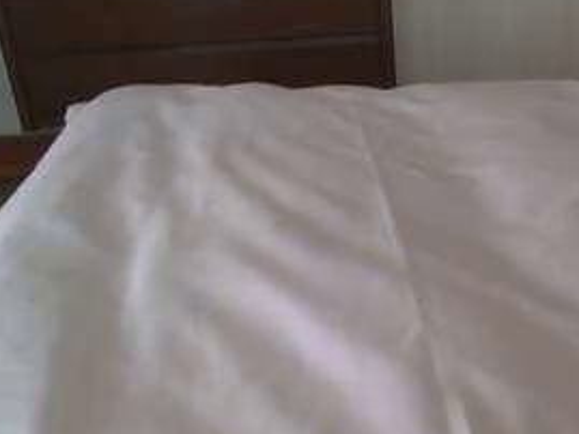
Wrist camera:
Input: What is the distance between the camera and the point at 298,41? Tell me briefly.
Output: Close to 2.705 m.
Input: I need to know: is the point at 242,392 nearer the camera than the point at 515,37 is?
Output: yes
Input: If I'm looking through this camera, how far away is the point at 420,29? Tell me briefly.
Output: About 3.161 m.
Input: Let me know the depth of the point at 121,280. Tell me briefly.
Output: Roughly 0.690 m from the viewpoint.
